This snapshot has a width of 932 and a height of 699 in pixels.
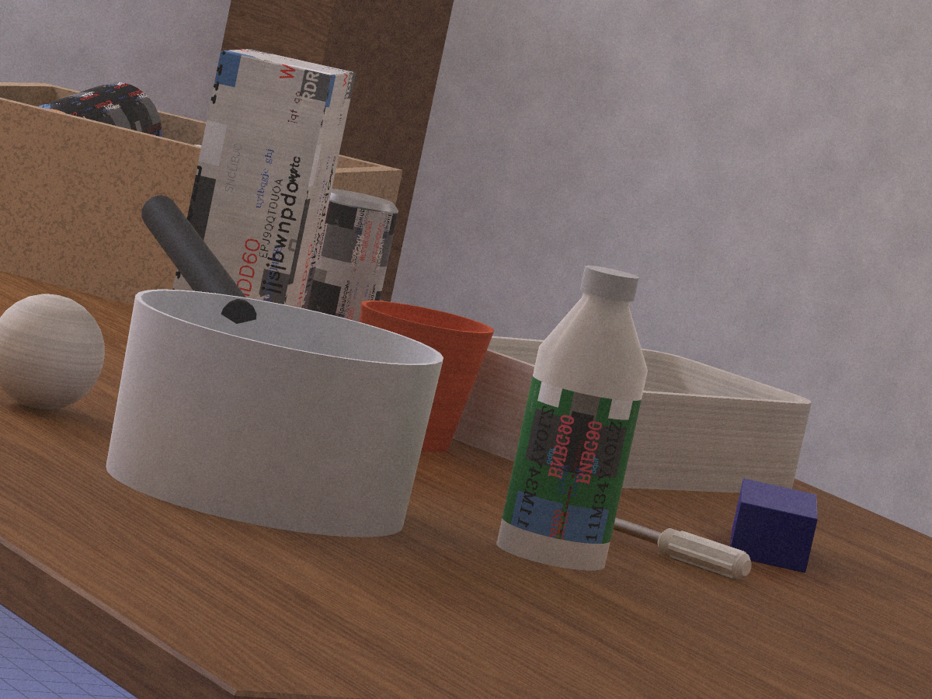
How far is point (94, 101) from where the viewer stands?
2.794 m

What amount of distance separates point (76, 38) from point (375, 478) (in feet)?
9.345

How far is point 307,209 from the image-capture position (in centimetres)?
231.0

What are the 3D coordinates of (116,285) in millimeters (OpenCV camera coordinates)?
(-248, -45, 2718)

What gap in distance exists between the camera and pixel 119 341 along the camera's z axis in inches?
99.79

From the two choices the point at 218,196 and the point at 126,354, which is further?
the point at 218,196

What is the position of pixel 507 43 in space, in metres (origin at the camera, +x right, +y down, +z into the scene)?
(0.055, -0.407, 5.084)

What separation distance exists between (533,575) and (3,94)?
96.2 cm

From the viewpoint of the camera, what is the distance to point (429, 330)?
91.52 inches

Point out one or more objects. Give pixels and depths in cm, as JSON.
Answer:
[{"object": "ball", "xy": [49, 352], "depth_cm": 217.6}, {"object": "pot", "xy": [266, 403], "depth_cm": 199.3}]

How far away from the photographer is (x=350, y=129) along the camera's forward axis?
471.4 centimetres

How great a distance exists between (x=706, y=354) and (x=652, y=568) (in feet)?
10.569

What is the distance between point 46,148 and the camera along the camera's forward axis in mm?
2729

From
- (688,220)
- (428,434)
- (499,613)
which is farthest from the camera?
(688,220)

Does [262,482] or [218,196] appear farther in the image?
[218,196]

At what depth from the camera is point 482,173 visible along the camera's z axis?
5.109 metres

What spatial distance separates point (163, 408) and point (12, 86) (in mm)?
897

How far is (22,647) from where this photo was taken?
427.7 centimetres
